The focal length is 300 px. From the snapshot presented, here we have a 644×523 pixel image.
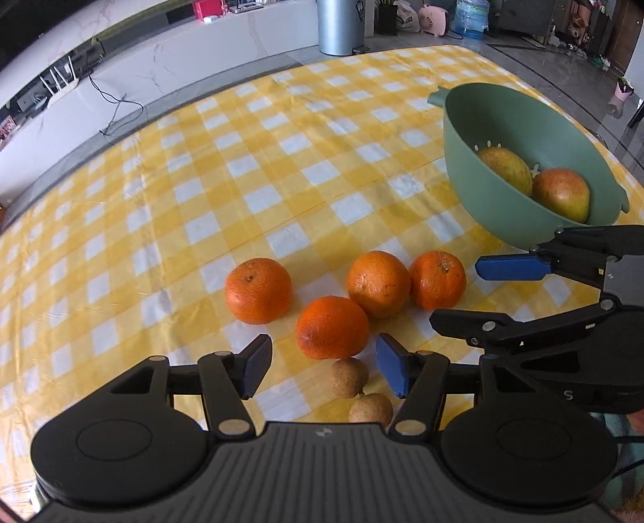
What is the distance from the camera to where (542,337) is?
10.3 cm

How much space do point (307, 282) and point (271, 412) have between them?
3.97 inches

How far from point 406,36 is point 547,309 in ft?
6.945

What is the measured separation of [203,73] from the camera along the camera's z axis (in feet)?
4.039

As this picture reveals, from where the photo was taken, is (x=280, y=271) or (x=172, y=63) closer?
(x=280, y=271)

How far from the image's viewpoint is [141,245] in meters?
0.255

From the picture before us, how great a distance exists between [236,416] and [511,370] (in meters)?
0.085

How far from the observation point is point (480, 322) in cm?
14.1

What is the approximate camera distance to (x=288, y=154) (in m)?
0.303

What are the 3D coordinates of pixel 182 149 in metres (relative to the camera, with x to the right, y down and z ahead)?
(-0.173, -0.147, 0.321)

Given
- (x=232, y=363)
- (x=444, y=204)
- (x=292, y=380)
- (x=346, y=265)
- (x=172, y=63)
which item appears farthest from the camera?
(x=172, y=63)

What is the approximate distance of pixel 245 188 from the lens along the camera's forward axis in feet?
0.922

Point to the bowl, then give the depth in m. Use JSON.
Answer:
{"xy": [483, 189], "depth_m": 0.196}

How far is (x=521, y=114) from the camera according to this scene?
25.7 cm

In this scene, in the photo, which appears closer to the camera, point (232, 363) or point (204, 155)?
point (232, 363)

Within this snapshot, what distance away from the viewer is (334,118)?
0.332m

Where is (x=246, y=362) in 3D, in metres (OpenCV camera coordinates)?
(-0.030, 0.037, 0.111)

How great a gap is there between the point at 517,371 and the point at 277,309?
0.499 feet
